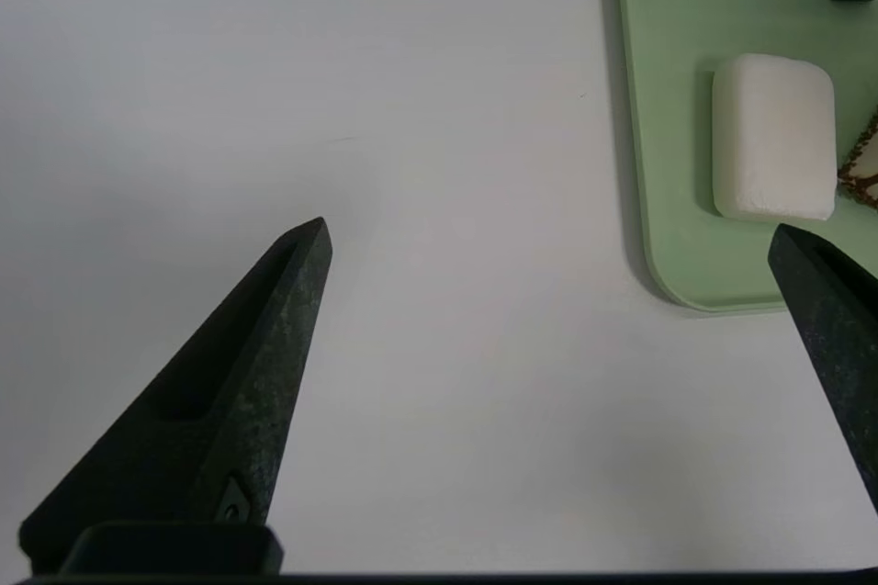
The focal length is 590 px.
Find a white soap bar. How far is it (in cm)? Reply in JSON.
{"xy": [774, 161], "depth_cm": 29.6}
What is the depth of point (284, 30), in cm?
28.1
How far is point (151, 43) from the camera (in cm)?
26.8
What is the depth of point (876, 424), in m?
0.089
